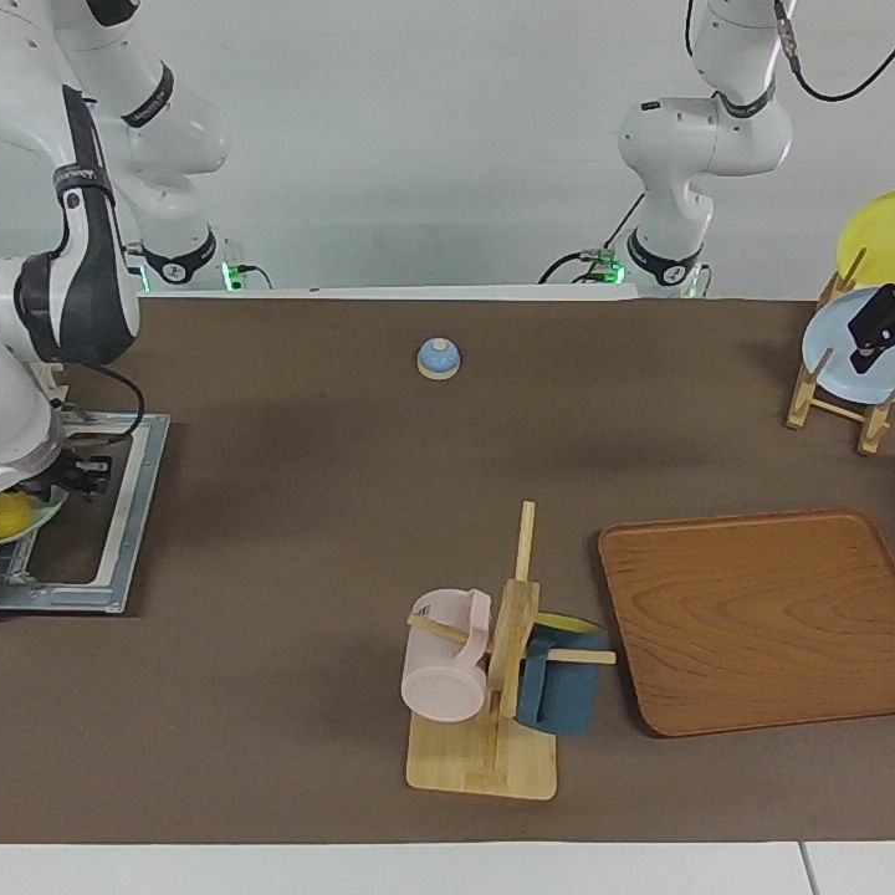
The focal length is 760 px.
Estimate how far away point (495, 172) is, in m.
1.77
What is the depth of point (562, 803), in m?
0.81
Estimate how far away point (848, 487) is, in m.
1.05
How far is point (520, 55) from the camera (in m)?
1.55
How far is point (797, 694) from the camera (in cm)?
87.5
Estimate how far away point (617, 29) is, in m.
1.51
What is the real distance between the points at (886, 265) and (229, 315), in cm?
100.3
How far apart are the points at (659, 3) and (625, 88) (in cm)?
17.4
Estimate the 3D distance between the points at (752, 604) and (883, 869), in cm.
29.2
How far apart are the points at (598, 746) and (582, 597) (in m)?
0.18
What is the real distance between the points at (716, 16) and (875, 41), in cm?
80.9
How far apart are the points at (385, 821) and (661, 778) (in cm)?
29.9
